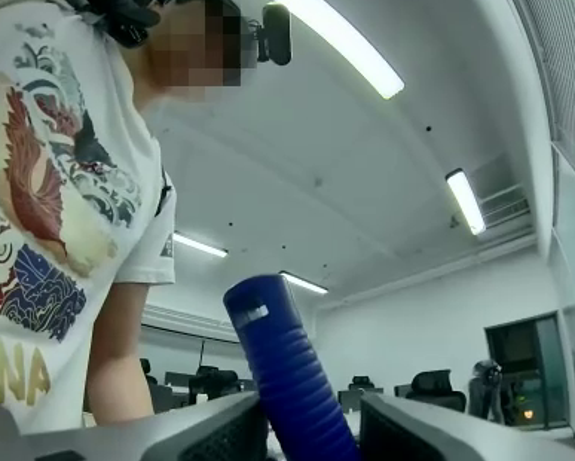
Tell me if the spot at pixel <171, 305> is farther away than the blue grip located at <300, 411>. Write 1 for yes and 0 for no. 1
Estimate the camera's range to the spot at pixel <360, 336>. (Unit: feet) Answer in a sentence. It's 14.1 ft away.
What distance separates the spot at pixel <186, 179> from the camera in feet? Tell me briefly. 10.7 ft.
